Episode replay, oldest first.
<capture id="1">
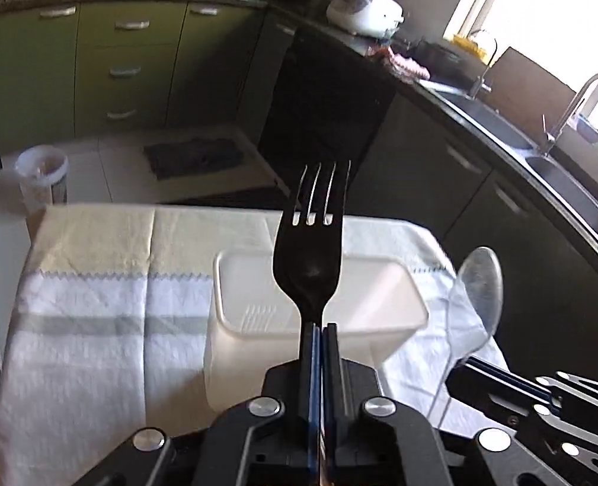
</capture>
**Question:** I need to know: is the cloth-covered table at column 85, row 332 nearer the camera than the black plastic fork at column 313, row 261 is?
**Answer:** Nope.

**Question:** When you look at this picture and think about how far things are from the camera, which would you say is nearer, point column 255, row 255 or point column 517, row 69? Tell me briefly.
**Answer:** point column 255, row 255

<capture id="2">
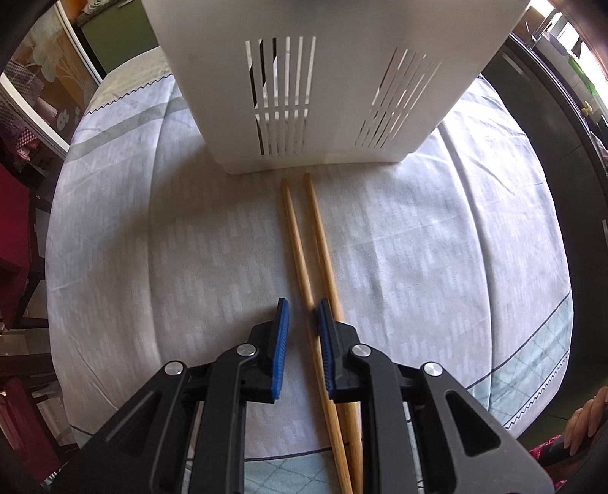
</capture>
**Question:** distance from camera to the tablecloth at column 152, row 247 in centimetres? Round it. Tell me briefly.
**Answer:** 13 centimetres from the camera.

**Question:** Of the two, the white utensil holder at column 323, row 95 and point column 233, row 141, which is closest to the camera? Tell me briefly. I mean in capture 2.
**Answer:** The white utensil holder at column 323, row 95, it seems.

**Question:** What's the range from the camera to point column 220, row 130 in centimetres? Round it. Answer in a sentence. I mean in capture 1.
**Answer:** It's about 189 centimetres away.

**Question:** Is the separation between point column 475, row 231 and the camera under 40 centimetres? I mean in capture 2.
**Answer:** Yep.

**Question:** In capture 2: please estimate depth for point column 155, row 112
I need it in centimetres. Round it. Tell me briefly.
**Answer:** About 16 centimetres.

